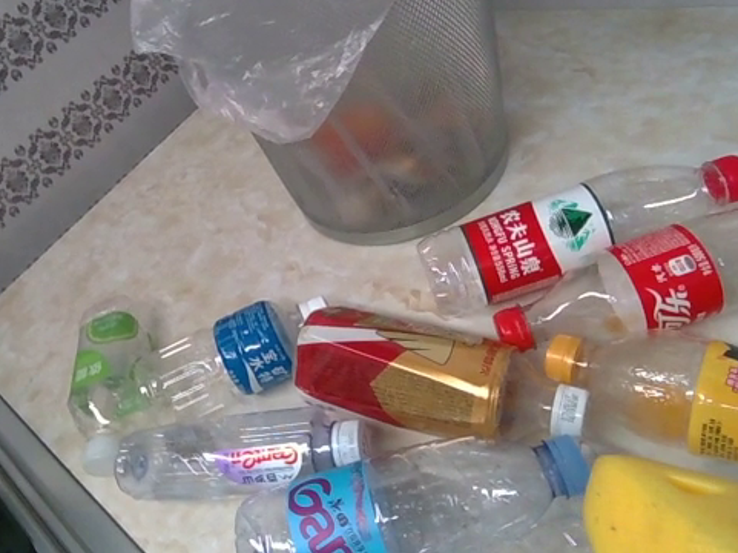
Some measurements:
The answer for where the blue-labelled bottle located at (408,521) is vertically in the image relative to the bag-lined bin located at (408,68) is down.
From the camera's view, the hand is located, with respect to the blue-labelled bottle located at (408,521), on the left.
Decreasing the gripper's distance from the bag-lined bin located at (408,68) requires a lateral move to the right.
